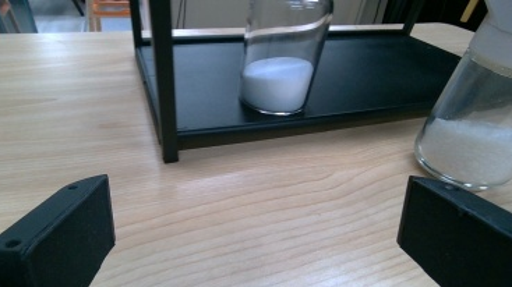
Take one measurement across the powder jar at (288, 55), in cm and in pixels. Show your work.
True span ~ 5.3 cm
Endpoints: (246, 51), (318, 59)
Apparent span = sqrt((318 - 246)**2 + (59 - 51)**2) = 72 px
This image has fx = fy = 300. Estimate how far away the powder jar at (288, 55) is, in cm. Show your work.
Distance from the camera = focal length * true span / apparent span = 300 * 5.3 / 72 = 22.1 cm
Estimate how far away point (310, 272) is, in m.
0.148
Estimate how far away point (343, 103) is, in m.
0.263
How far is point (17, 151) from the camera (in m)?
0.203
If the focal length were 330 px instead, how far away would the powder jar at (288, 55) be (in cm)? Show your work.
Distance from the camera = focal length * true span / apparent span = 330 * 5.3 / 72 = 24.3 cm
